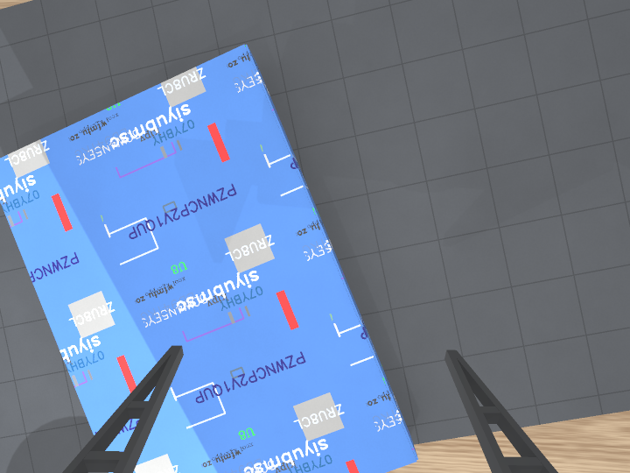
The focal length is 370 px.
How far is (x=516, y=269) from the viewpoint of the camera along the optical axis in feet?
0.62

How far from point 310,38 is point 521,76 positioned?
11.0cm

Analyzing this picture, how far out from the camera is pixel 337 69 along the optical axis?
195 millimetres

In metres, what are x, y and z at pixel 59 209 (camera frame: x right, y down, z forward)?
(-0.128, -0.013, 0.185)

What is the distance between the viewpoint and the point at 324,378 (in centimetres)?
17.6

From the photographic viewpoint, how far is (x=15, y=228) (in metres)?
0.19

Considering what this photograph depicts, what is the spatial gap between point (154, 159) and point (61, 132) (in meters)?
0.05

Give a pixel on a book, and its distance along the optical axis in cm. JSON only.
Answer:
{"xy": [205, 274], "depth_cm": 18.0}

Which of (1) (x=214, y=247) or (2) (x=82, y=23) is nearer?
(1) (x=214, y=247)

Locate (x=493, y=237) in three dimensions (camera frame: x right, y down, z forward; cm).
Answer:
(9.1, 0.1, 19.0)

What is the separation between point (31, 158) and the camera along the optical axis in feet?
0.61

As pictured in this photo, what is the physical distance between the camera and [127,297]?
0.18 metres

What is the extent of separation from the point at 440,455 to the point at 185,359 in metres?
0.14

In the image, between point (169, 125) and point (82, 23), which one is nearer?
point (169, 125)

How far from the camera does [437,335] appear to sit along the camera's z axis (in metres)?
0.19

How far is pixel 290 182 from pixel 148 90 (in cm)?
8.3

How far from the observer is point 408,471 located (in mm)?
197
